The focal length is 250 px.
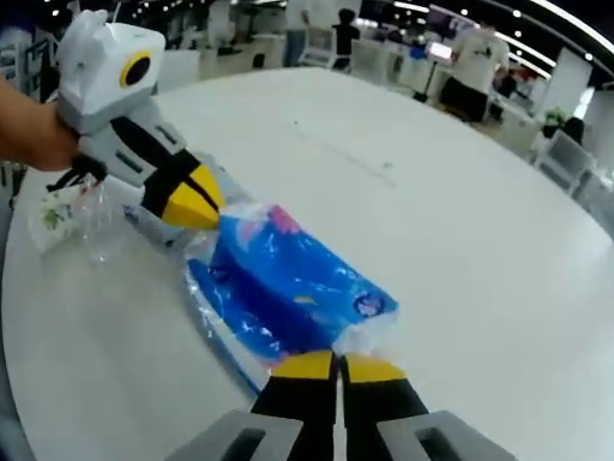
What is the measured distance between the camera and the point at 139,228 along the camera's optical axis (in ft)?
0.775

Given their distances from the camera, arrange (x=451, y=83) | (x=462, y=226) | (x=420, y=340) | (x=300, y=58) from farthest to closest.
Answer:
(x=300, y=58) > (x=451, y=83) > (x=462, y=226) > (x=420, y=340)

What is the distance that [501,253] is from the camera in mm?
258

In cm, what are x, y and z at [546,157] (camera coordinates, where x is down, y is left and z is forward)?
(-68.7, -206.1, 142.0)

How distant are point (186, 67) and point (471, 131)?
2069 mm

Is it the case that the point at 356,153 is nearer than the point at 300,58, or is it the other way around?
the point at 356,153

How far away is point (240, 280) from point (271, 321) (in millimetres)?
37

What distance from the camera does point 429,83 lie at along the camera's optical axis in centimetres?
260.2

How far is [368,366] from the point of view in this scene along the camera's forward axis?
0.089 meters

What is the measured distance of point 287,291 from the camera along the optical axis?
15.8 centimetres

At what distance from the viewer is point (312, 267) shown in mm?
179

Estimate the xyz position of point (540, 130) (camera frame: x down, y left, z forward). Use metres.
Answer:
(-1.059, -2.264, 1.576)

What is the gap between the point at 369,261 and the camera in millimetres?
234

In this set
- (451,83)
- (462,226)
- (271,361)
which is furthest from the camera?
(451,83)

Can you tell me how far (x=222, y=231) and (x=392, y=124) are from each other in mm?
499

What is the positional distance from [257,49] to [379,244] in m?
5.389

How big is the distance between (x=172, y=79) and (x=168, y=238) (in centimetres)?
208.9

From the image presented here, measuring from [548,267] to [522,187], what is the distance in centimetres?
26.6

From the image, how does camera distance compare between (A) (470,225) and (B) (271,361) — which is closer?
(B) (271,361)

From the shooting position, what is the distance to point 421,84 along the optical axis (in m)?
2.770

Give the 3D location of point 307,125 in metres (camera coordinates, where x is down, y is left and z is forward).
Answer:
(-0.199, 0.002, 0.455)

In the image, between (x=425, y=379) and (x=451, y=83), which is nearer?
(x=425, y=379)

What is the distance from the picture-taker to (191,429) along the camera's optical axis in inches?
4.60
